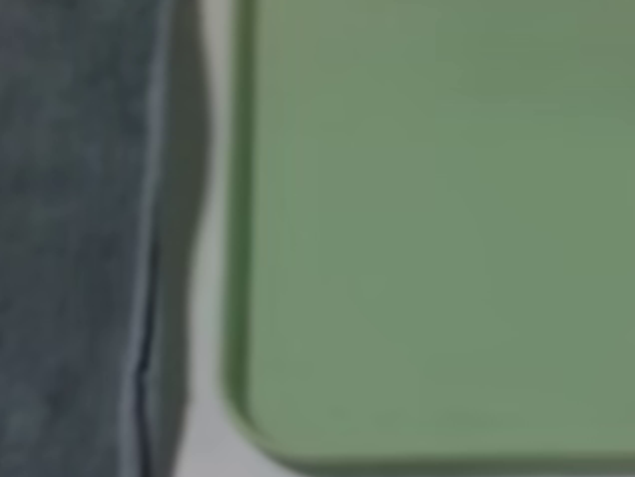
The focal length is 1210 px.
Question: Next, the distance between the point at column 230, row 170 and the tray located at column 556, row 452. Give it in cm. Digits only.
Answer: 16.7

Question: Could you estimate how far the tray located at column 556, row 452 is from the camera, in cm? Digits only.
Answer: 42.1

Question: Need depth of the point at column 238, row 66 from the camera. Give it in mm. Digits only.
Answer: 512

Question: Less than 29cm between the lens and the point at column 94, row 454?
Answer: no

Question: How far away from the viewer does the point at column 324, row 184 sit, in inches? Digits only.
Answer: 19.0

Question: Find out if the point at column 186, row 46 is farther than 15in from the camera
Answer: yes

